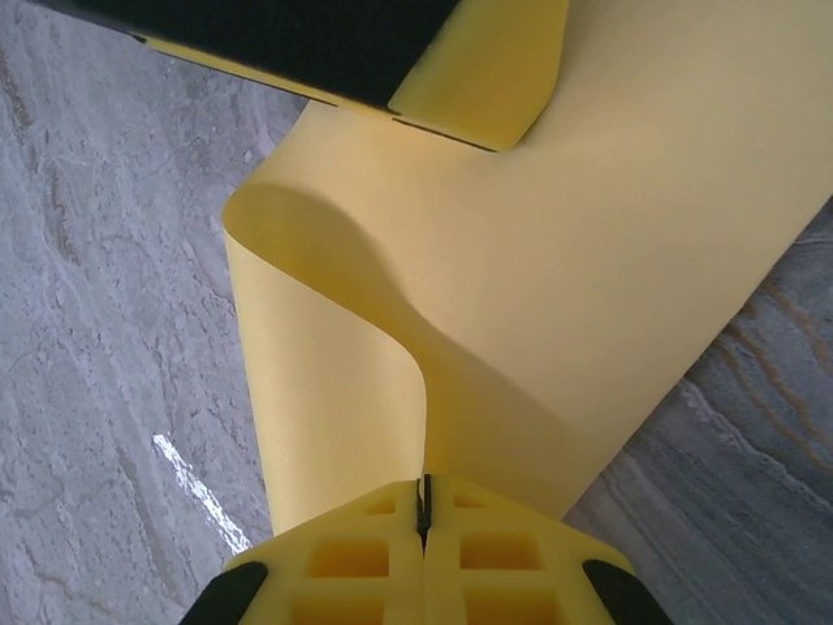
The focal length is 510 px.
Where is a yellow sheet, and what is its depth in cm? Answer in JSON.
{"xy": [553, 279], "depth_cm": 8.9}
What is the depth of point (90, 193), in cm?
15.4
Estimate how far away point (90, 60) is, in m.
0.154
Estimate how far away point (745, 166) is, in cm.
7.7
